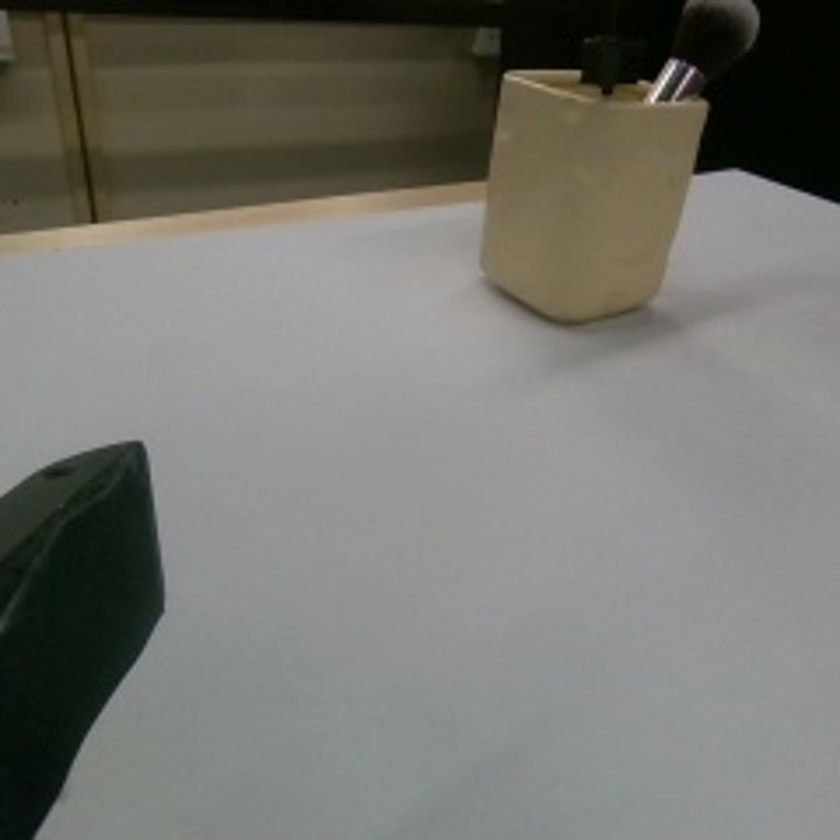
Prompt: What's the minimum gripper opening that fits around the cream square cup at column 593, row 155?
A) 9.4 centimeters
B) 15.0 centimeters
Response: A

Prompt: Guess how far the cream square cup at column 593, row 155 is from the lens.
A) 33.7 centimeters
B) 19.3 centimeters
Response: A

